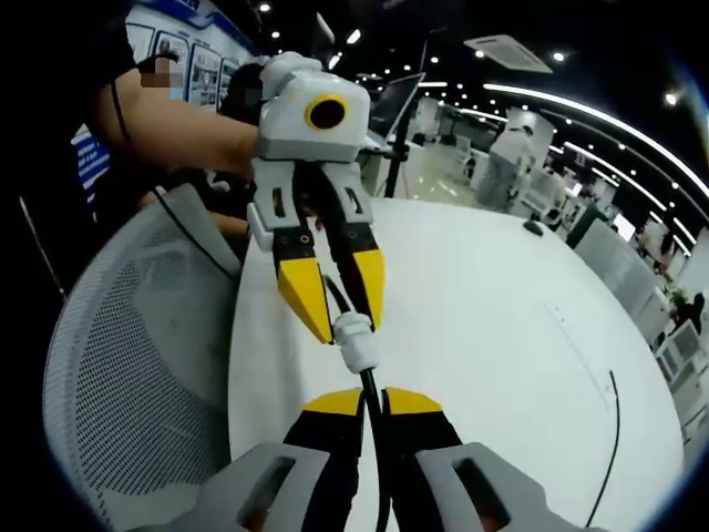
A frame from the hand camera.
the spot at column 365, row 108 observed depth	0.135 meters
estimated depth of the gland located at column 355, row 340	0.115 meters
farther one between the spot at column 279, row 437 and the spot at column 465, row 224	the spot at column 465, row 224
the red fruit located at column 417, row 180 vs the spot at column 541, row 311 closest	not in this picture
